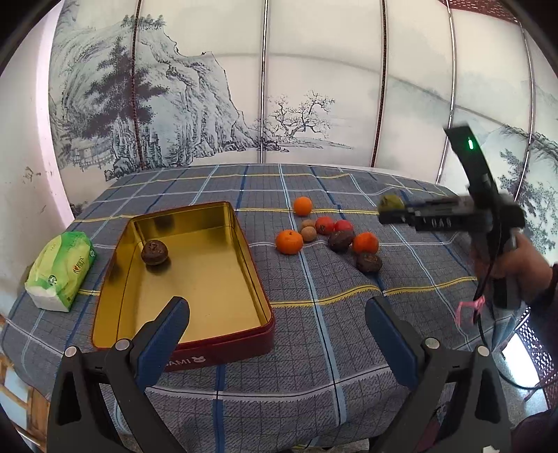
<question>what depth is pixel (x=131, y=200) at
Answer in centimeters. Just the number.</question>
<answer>46.0</answer>
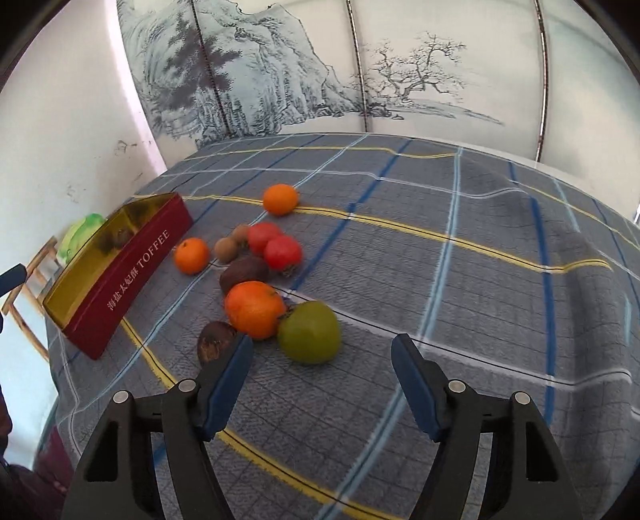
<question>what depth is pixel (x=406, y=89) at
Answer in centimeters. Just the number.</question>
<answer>47.7</answer>
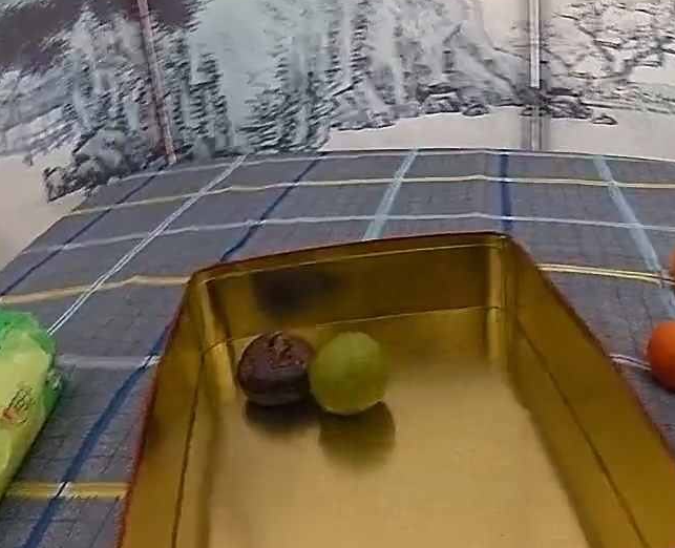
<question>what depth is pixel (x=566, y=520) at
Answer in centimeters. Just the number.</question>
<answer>22.2</answer>
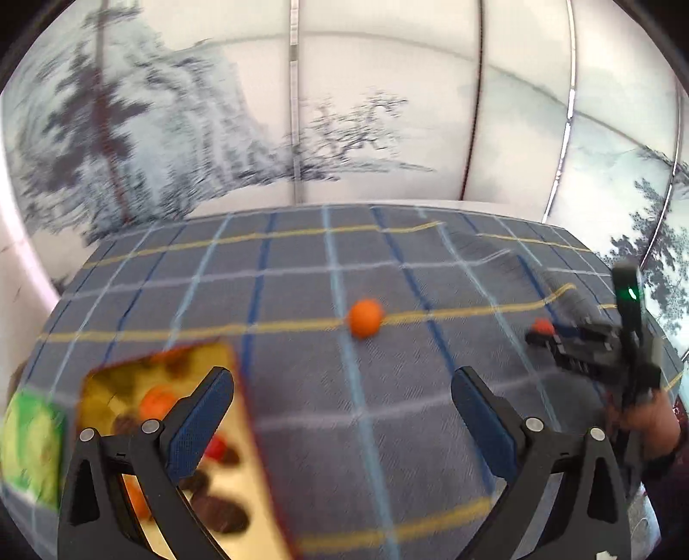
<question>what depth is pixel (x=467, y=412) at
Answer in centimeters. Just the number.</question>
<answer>8.7</answer>
